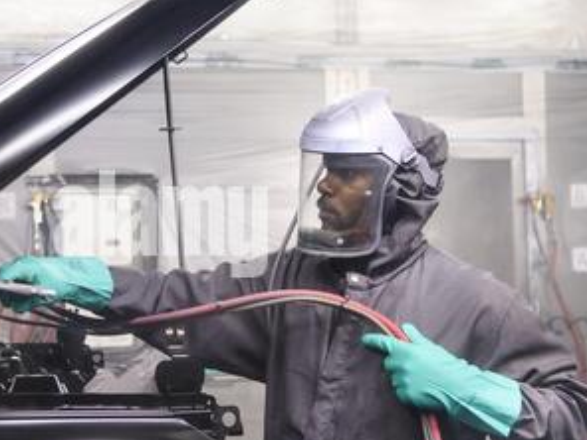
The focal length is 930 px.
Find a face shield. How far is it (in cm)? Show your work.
Pixel: (350, 175)
Edge pixels: (326, 254), (375, 90)
Size in pixels = √((375 − 326)² + (254 − 90)²) = 171 px
Actual size ≈ 31.9 cm
Depth = focal length × actual size / size in pixels = 930 × 31.9 / 171 = 173.5 cm
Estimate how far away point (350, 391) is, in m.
1.68
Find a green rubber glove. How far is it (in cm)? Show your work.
Pixel: (447, 383)
Edge pixels: (363, 337), (516, 419)
Size in pixels = √((516 − 363)² + (419 − 337)²) = 174 px
Actual size ≈ 29.3 cm
Depth = focal length × actual size / size in pixels = 930 × 29.3 / 174 = 156.6 cm
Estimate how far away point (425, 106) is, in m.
1.88
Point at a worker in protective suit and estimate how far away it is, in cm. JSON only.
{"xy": [353, 363], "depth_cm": 168.0}
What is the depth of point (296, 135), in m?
1.85
